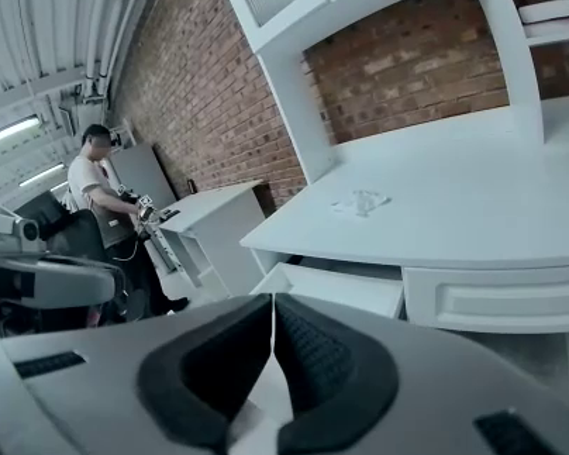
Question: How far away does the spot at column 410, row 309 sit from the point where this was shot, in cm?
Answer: 34.2

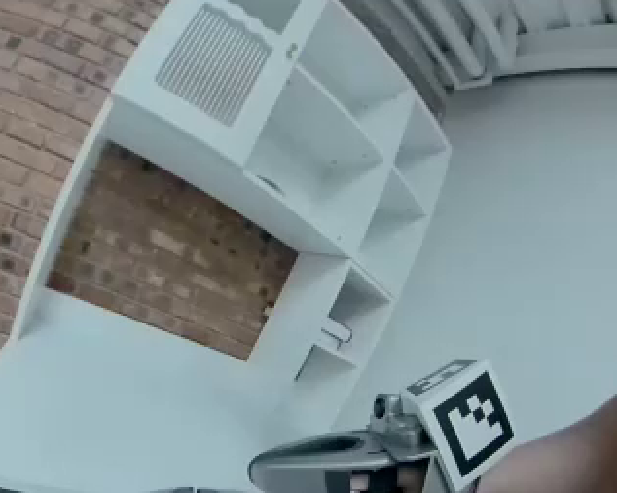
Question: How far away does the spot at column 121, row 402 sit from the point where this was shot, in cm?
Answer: 37.2

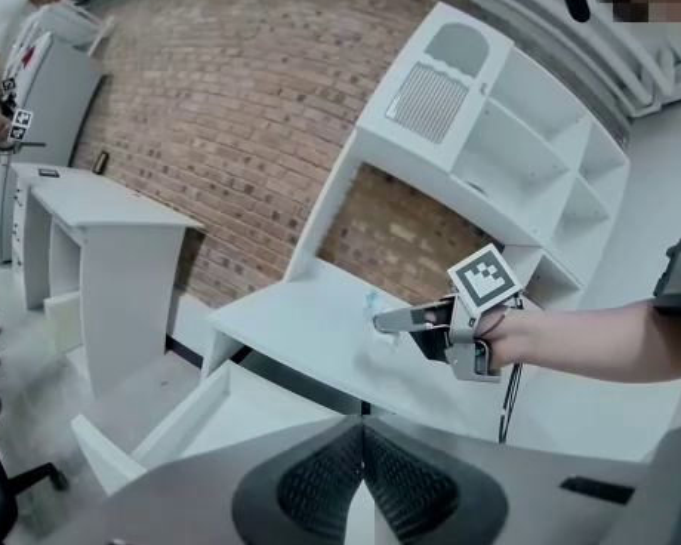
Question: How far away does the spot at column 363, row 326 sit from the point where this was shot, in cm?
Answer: 62.7

